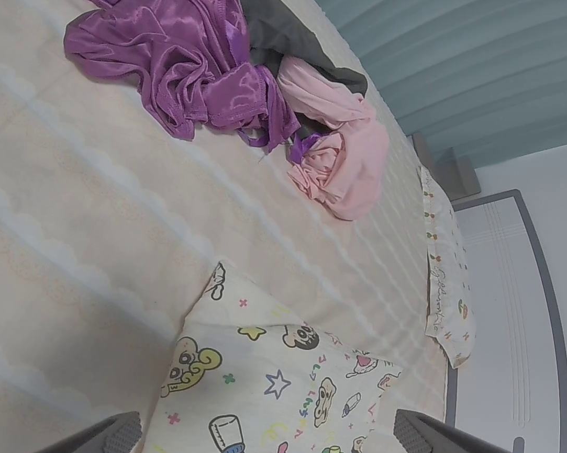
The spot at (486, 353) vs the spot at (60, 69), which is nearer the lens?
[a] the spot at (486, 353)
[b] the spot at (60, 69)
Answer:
[b]
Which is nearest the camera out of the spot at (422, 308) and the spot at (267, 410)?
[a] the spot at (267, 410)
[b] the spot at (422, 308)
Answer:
[a]
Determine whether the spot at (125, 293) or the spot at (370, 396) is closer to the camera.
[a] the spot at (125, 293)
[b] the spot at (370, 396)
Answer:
[a]
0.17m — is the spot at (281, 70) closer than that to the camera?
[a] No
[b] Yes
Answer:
[a]
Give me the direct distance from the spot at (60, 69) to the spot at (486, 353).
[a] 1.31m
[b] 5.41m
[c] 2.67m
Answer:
[a]
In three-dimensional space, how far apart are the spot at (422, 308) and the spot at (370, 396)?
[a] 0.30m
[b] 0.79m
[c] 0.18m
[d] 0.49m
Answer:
[d]
